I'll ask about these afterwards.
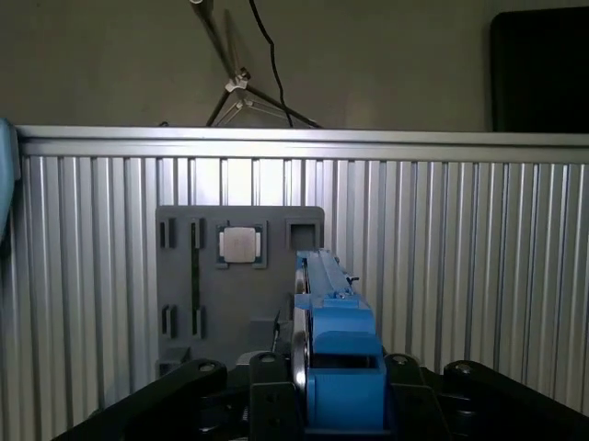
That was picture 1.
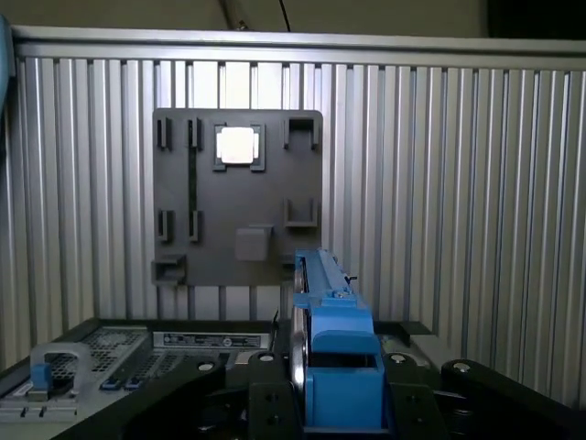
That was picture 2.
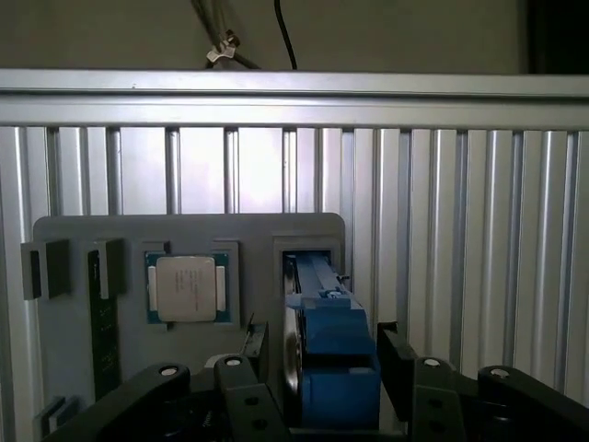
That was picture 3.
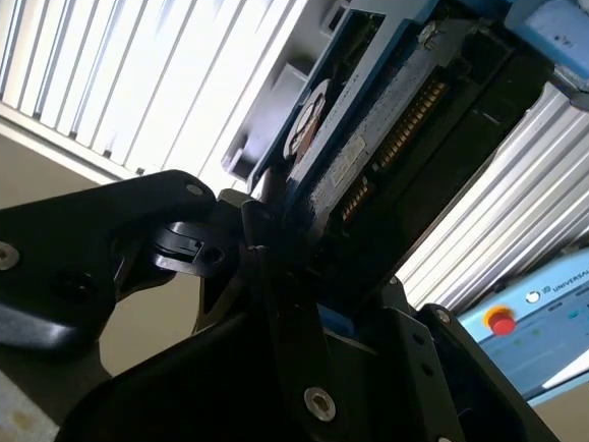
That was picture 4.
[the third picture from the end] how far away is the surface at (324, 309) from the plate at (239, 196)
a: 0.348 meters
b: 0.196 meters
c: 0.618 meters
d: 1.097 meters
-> a
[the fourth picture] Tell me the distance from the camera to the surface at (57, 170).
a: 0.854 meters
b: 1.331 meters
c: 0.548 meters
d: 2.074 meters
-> b
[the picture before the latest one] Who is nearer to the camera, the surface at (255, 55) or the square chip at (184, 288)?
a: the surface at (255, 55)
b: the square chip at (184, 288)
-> b
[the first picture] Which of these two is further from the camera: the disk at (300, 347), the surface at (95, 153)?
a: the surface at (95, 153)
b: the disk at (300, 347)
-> a
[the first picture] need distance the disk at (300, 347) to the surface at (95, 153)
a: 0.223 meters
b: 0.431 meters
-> b
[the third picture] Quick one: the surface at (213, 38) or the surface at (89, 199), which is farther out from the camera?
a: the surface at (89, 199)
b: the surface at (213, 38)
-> b
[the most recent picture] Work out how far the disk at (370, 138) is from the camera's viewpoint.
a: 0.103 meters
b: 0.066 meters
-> a
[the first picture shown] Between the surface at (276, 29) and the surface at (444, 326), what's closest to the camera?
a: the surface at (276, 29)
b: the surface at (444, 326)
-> b
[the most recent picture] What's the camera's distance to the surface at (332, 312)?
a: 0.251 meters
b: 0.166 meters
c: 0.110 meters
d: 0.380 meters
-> c
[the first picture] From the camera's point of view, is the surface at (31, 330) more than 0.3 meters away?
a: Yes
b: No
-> a
